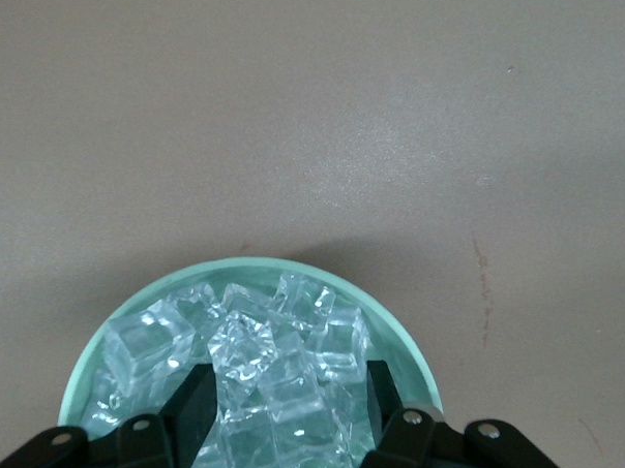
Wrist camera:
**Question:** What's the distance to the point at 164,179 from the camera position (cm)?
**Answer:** Approximately 18.8 centimeters.

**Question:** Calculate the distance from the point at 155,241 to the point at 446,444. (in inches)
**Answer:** Approximately 5.8 inches.

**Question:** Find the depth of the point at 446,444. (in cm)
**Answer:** Approximately 10.7 centimeters.

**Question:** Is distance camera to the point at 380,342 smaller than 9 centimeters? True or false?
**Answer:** False.

